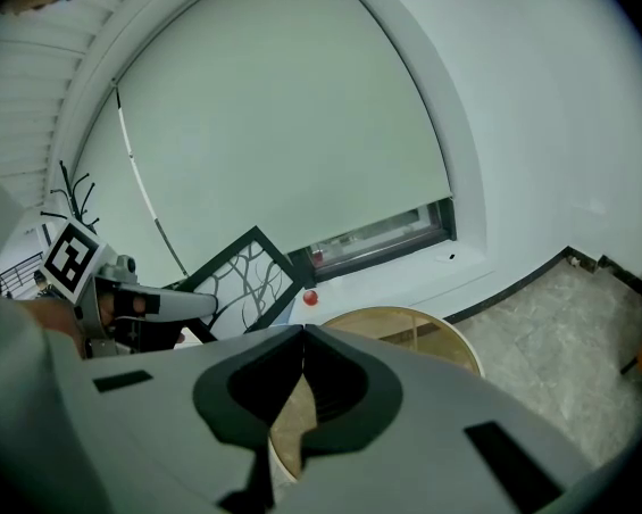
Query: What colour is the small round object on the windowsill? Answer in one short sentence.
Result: The small round object is red.
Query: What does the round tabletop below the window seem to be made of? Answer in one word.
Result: Glass
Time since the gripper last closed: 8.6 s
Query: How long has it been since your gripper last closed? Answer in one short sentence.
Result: It has been 8.6 s since my gripper last closed.
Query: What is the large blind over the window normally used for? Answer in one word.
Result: Shading
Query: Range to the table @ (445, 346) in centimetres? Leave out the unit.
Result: 45.0
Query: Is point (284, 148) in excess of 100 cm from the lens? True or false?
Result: False
